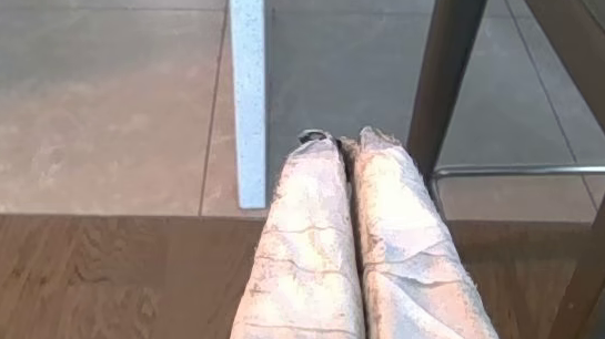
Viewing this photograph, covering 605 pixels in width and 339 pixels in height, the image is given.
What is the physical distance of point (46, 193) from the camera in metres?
1.07

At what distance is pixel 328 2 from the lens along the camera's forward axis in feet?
5.02

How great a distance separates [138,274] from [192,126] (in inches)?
12.72

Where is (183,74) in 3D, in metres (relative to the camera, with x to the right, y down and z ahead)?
(-0.217, -0.171, 1.315)

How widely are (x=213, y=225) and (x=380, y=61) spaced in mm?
519

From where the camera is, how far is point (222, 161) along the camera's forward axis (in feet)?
3.76

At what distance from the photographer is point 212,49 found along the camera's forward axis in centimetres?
137.8

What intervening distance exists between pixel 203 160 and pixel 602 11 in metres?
0.81

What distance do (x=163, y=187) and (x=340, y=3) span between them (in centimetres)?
63.7

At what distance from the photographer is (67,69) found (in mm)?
1322

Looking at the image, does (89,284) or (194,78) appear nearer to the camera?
(89,284)

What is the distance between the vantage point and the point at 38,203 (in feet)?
3.47

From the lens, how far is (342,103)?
1.27 metres

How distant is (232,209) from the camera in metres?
1.07

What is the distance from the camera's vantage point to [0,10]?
4.805 feet

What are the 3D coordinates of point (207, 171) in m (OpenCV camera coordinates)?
(-0.150, 0.004, 1.131)

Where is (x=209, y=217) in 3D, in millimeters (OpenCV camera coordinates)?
(-137, 72, 1052)

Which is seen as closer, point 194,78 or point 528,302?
point 528,302

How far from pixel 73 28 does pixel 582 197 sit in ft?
3.25

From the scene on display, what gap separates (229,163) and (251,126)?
0.643ft

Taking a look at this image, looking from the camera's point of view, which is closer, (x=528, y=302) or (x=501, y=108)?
(x=528, y=302)
